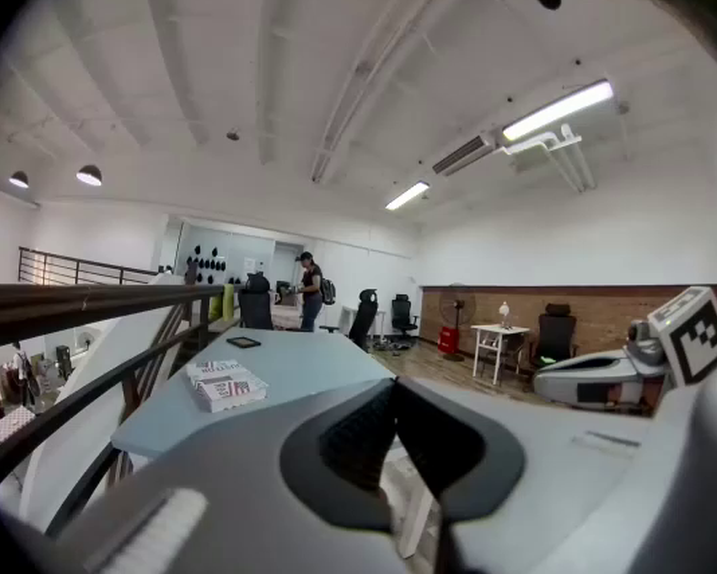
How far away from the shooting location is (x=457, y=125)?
2036 mm

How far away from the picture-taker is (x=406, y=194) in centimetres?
316.2

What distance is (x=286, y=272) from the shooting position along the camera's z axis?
5.385 meters

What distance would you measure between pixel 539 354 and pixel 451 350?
1.770 meters

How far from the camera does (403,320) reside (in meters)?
4.650

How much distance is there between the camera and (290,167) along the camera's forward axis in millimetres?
3825

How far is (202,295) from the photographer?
97.1 cm

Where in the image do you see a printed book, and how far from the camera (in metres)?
(227, 385), 0.479 metres

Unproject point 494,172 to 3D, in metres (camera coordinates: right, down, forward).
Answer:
(2.100, -1.818, 2.473)

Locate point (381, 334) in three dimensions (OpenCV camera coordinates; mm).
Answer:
(489, 1009, 4233)

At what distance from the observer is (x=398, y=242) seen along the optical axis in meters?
4.853

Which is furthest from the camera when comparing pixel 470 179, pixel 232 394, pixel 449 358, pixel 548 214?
pixel 449 358

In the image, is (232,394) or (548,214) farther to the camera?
(548,214)

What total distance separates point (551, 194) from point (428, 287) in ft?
10.538

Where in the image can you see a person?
(306,293)

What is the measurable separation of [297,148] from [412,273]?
3.813m

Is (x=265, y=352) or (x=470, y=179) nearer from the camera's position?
(x=265, y=352)

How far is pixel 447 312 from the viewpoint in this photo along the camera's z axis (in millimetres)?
3993

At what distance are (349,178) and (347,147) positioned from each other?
114.1cm
